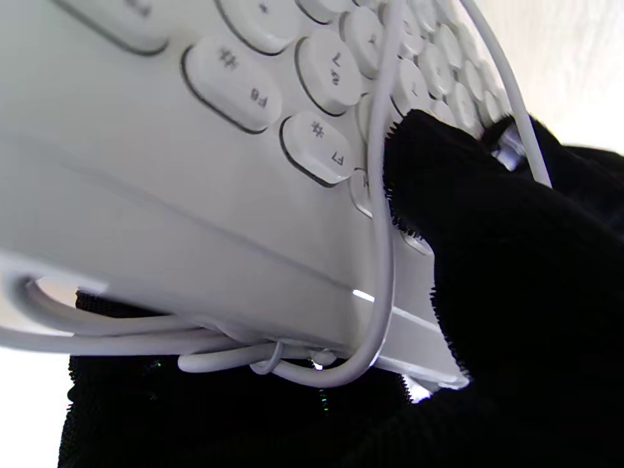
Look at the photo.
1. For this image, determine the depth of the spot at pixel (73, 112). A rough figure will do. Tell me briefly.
Its depth is about 6 centimeters.
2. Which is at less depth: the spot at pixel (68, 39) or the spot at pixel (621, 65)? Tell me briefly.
The spot at pixel (68, 39) is the nearer one.
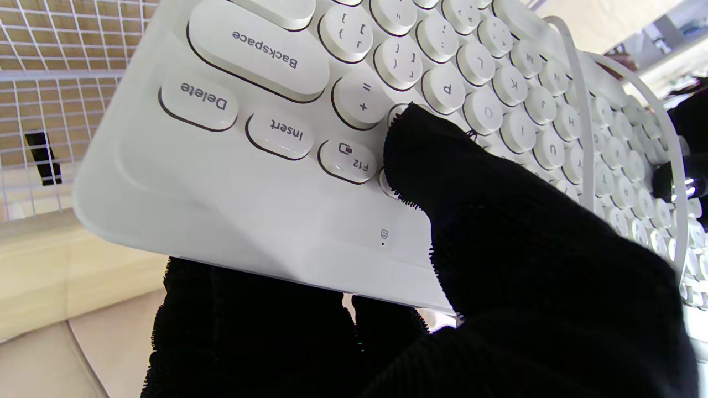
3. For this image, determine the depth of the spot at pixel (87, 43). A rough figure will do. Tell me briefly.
Its depth is about 24 centimeters.
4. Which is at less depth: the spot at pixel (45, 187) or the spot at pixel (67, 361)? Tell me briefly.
The spot at pixel (67, 361) is the nearer one.
